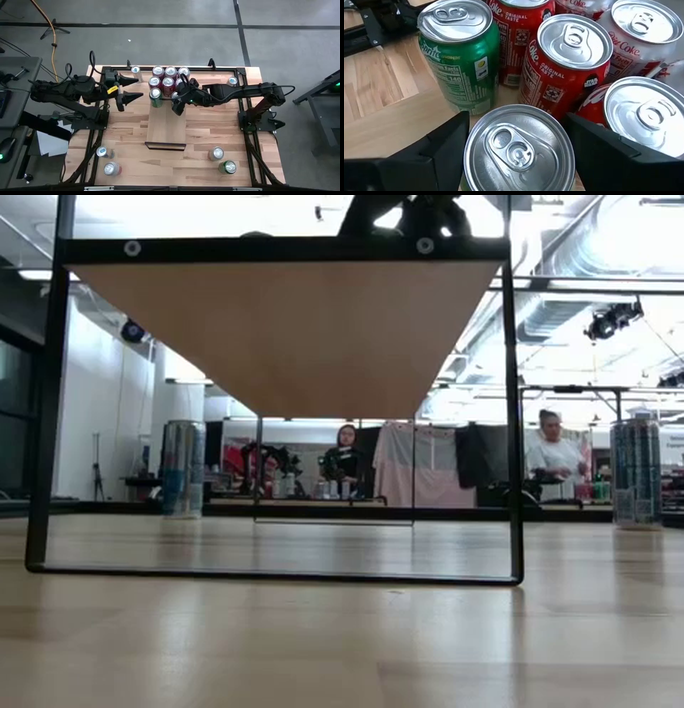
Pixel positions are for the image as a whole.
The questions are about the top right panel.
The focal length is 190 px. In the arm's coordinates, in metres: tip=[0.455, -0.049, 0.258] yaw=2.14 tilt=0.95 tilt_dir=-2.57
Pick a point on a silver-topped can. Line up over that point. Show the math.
Silver-topped can: at (517, 148)
Spot straight below the gripper: (521, 118)
Offset right in the picture ≈ -0.003 m
Offset up in the picture ≈ -0.018 m
Picture right, in the arm's axes = (cos(yaw), sin(yaw)) = (cos(2.14), sin(2.14)) = (-0.539, 0.842)
Picture up, in the arm's axes = (-sin(yaw), cos(yaw)) = (-0.842, -0.539)
Move = offset right × picture right + offset up × picture up = -0.003 × (-0.539, 0.842) + (-0.018) × (-0.842, -0.539) = (0.017, 0.007) m
Target = tip + move = (0.455, -0.049) + (0.017, 0.007) = (0.472, -0.042) m
Length of the move = √(0.017² + 0.007²) = 0.018 m
Lined up before moving (within 0.02 m)? 0.018 < 0.02, so yes
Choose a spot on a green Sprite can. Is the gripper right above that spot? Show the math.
Green Sprite can: at (459, 58)
Spot straight below the gripper: (521, 118)
Offset right in the picture ≈ -0.042 m
Offset up in the picture ≈ 0.049 m
Picture right, in the arm's axes = (cos(yaw), sin(yaw)) = (cos(2.14), sin(2.14)) = (-0.539, 0.842)
Picture up, in the arm's axes = (-sin(yaw), cos(yaw)) = (-0.842, -0.539)
Move = offset right × picture right + offset up × picture up = -0.042 × (-0.539, 0.842) + 0.049 × (-0.842, -0.539) = (-0.019, -0.062) m
Target = tip + move = (0.455, -0.049) + (-0.019, -0.062) = (0.436, -0.111) m
Length of the move = √((-0.019)² + (-0.062)²) = 0.065 m
Lined up (within 0.02 m)? 0.065 ≥ 0.02, so no
